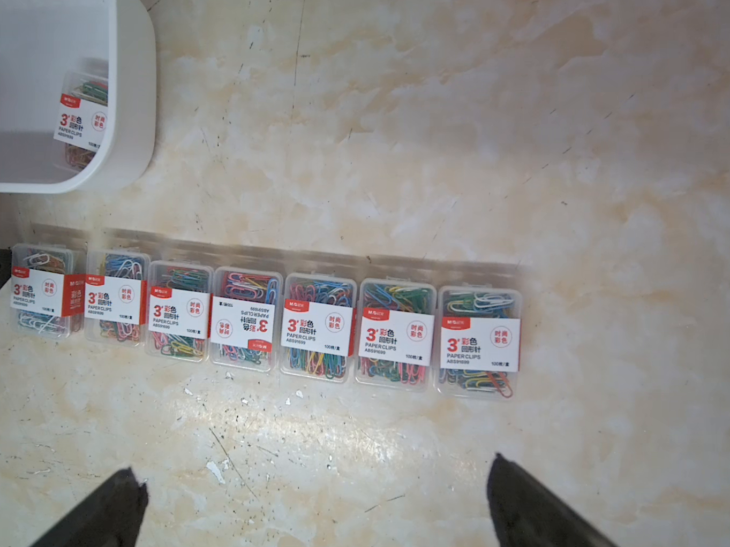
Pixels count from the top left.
lateral and vertical fingertip move to the white rounded plastic storage box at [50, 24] - Left by 8.7 in, then up by 5.3 in
the white rounded plastic storage box depth along approach from the fingertips - 11.4 in
